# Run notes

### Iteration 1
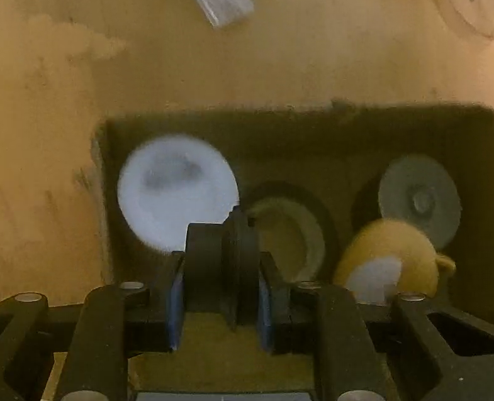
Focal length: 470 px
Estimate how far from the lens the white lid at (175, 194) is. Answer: roughly 208mm
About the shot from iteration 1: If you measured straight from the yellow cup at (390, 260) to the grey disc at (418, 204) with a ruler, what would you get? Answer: roughly 58mm

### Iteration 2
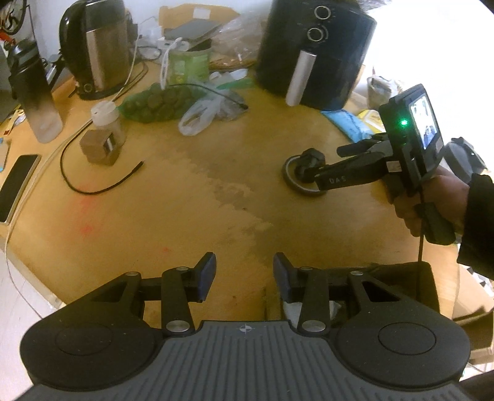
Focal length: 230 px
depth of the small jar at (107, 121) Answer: roughly 298mm
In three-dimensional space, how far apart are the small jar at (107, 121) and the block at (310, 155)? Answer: roughly 335mm
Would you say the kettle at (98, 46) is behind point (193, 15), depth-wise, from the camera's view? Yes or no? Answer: no

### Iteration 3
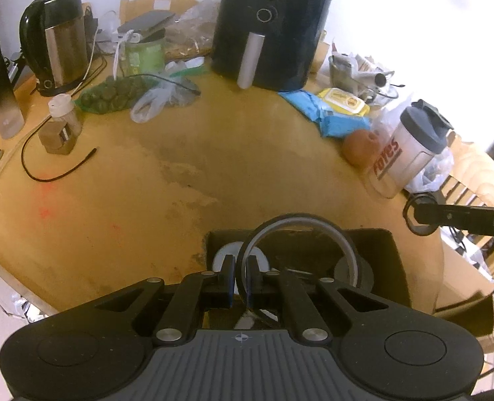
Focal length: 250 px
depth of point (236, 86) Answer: roughly 547mm
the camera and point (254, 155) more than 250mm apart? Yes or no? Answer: yes
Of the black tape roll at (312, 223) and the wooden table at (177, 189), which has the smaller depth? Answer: the black tape roll

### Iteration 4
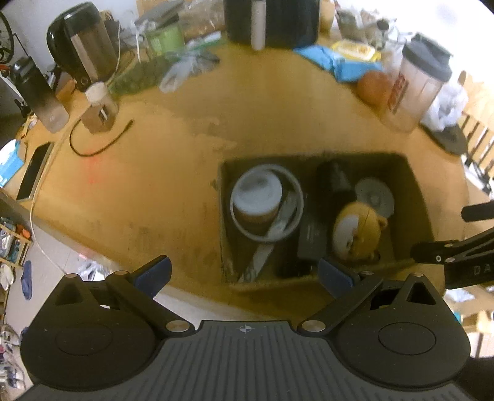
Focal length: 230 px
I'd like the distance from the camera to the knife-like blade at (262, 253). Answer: roughly 247mm
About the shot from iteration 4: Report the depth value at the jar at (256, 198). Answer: roughly 234mm
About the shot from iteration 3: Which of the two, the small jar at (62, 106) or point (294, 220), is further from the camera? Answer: the small jar at (62, 106)
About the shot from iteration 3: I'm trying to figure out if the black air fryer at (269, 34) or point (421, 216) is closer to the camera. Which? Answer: point (421, 216)
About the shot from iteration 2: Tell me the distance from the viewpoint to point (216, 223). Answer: roughly 308mm
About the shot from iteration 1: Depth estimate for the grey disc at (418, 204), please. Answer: roughly 261mm
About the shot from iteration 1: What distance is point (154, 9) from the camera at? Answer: roughly 304mm
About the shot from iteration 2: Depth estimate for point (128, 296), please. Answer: roughly 72mm
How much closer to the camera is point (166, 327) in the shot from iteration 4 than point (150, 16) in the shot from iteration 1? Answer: 242mm
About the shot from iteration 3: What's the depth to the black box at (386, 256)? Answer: roughly 276mm
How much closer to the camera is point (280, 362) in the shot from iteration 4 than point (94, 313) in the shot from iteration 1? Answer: 44mm
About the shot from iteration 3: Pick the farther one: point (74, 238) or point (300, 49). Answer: point (300, 49)
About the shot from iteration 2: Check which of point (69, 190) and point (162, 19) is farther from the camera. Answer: point (162, 19)
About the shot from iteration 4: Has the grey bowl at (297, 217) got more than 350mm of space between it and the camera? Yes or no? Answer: no
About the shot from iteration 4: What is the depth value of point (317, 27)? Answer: roughly 448mm
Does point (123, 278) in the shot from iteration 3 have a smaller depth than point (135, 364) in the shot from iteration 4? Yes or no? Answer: no
